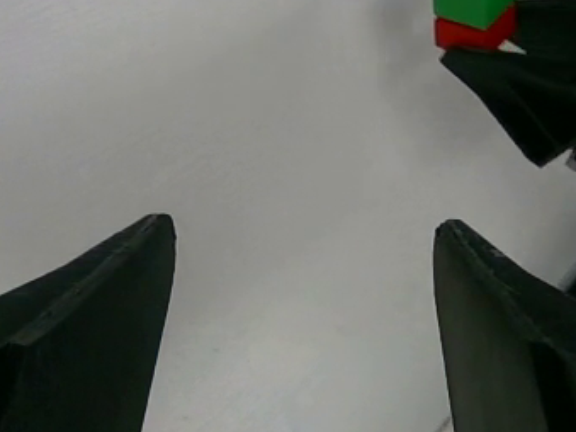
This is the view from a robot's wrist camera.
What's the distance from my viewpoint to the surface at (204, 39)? Approx. 35.1 cm.
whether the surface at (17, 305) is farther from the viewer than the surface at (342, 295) No.
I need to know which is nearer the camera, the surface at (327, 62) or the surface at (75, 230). The surface at (75, 230).
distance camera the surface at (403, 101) Approx. 45.0 cm.
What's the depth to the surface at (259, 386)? Approx. 41.2 cm.
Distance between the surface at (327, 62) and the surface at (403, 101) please Approx. 7.3 cm.
